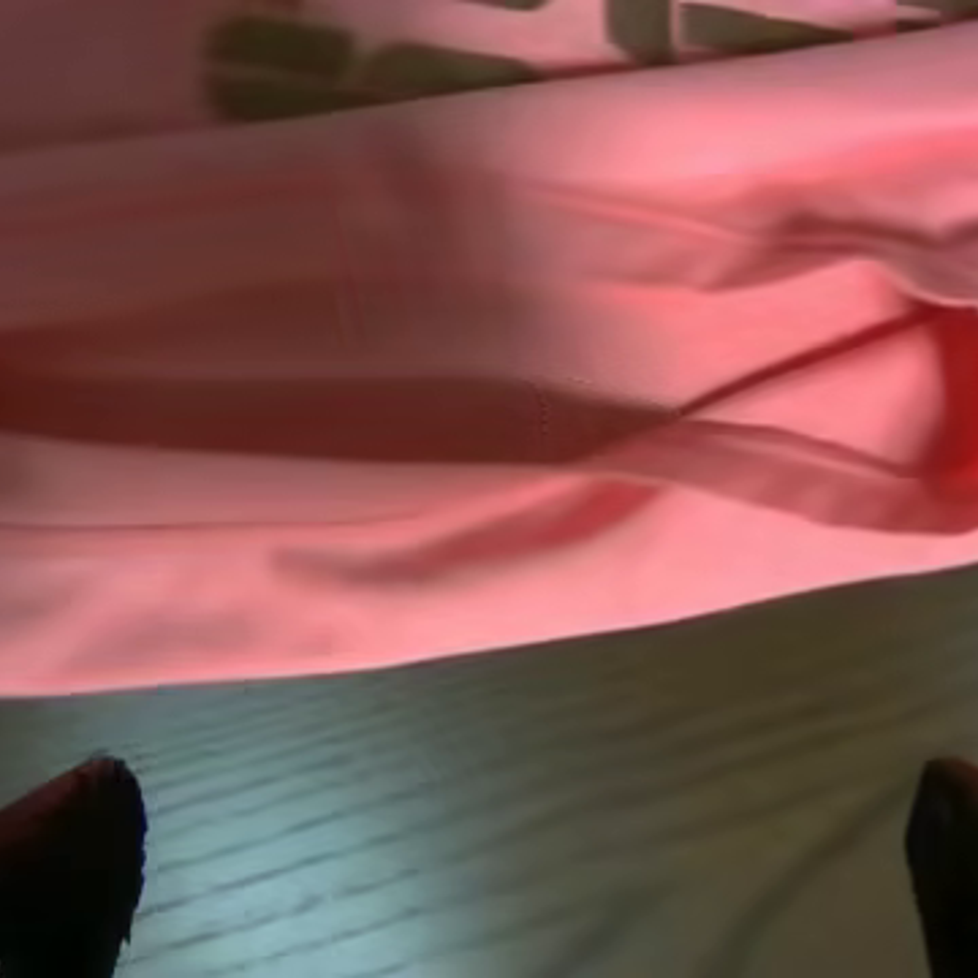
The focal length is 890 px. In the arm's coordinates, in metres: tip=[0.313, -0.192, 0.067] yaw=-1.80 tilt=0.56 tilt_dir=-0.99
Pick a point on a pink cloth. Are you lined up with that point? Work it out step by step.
Pink cloth: pixel (145, 397)
Where the gripper would land: (348, 649)
Gap right in the image ≈ -0.034 m
Gap up in the image ≈ 0.045 m
Image right, in the arm's axes = (cos(yaw), sin(yaw)) = (cos(-1.80), sin(-1.80)) = (-0.227, -0.974)
Image up, in the arm's axes = (-sin(yaw), cos(yaw)) = (0.974, -0.227)
Move = gap right × image right + gap up × image up = -0.034 × (-0.227, -0.974) + 0.045 × (0.974, -0.227) = (0.052, 0.023) m
Goal = tip + move = (0.313, -0.192) + (0.052, 0.023) = (0.365, -0.169) m
Distance to move = √(0.052² + 0.023²) = 0.057 m
Lined up (within 0.02 m)? 0.057 ≥ 0.02, so no
